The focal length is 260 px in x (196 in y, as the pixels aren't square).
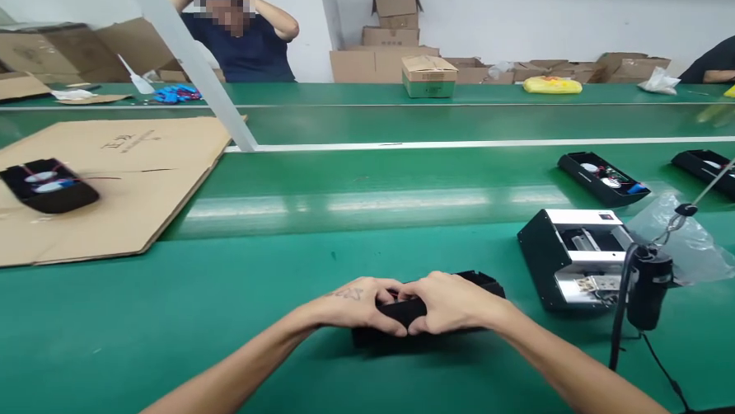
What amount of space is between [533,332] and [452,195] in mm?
432

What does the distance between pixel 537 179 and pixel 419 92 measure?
79.6 centimetres

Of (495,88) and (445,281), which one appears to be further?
(495,88)

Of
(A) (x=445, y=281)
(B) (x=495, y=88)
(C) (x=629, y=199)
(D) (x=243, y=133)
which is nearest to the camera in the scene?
(A) (x=445, y=281)

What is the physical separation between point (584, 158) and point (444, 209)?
49.5 cm

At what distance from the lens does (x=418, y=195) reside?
668 mm

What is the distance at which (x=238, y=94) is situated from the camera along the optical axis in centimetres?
154.7

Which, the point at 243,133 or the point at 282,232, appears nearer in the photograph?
the point at 282,232

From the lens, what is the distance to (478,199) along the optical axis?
63.5cm

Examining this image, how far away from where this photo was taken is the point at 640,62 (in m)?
2.17

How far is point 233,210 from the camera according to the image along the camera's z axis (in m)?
0.70

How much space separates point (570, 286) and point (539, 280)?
0.06m

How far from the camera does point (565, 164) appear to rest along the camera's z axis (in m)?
0.65

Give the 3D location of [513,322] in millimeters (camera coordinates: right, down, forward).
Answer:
(162, 169, 291)

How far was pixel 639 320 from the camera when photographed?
34.4 centimetres

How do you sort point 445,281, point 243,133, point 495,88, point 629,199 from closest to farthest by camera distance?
point 445,281, point 629,199, point 243,133, point 495,88

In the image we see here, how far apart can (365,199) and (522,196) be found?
413mm

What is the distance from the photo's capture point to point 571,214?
403mm

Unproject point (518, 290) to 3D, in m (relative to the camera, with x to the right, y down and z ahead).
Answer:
(0.278, 0.203, 0.470)

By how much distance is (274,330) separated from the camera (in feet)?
1.14

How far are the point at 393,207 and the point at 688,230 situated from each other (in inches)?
20.87

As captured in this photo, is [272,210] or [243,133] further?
[243,133]

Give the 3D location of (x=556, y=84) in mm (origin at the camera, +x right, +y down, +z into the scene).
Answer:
(960, -822, 1070)
